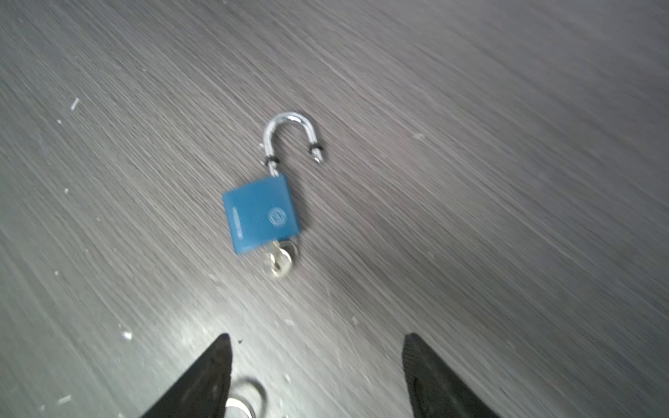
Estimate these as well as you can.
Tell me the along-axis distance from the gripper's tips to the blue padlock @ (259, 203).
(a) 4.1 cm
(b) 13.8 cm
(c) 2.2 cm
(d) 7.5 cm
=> (d)
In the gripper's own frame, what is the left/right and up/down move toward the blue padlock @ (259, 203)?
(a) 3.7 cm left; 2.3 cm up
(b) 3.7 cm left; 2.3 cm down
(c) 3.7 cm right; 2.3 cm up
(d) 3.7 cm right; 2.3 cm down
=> (a)
